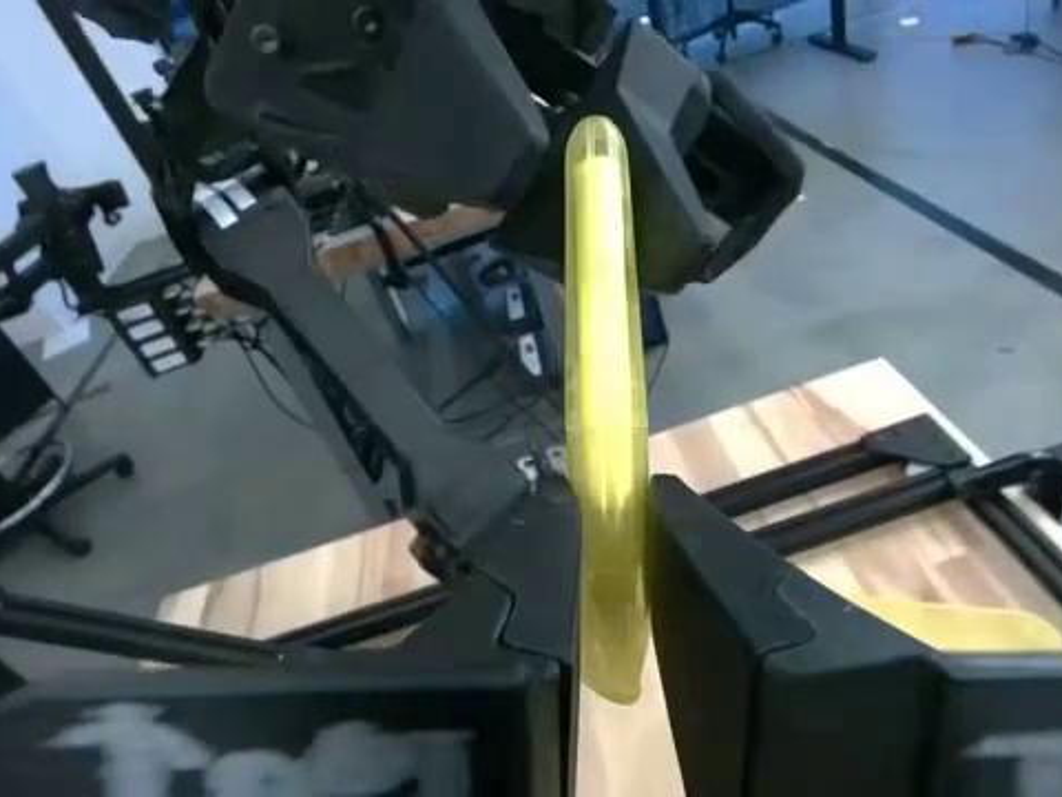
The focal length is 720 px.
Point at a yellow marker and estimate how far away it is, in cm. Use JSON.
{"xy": [600, 353], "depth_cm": 10.1}
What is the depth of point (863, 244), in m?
2.490
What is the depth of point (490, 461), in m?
0.495
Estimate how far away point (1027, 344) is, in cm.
187.3
